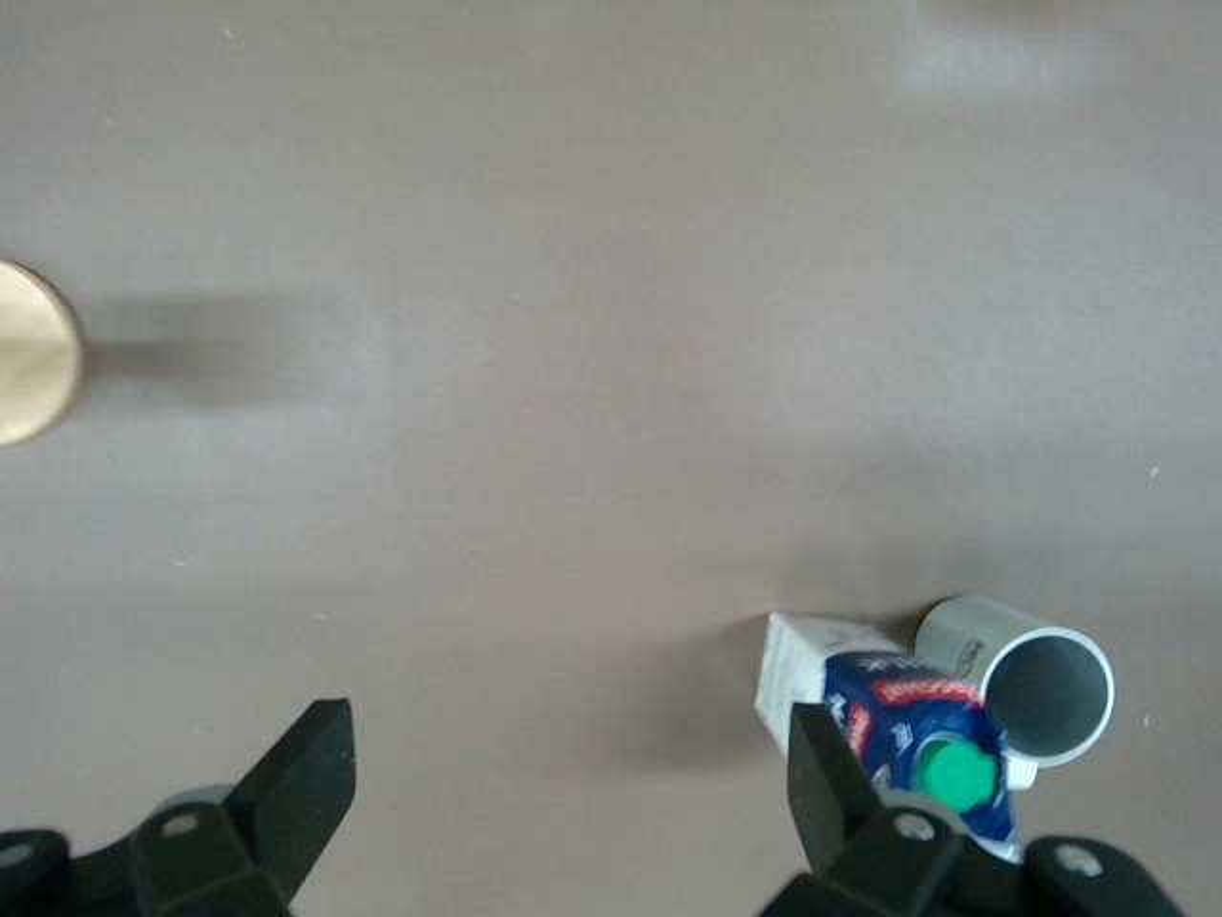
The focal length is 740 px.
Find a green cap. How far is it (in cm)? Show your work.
Pixel: (957, 772)
Opposite edges: (921, 752), (992, 794)
Size in pixels = sqrt((992 - 921)**2 + (794 - 752)**2) = 82 px
Actual size ~ 3.7 cm
Distance = focal length * actual size / size in pixels = 740 * 3.7 / 82 = 33.4 cm
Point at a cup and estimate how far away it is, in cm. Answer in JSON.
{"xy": [1045, 682], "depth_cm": 49.4}
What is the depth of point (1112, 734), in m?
0.546
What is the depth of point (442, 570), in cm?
51.6
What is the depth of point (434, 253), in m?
0.501
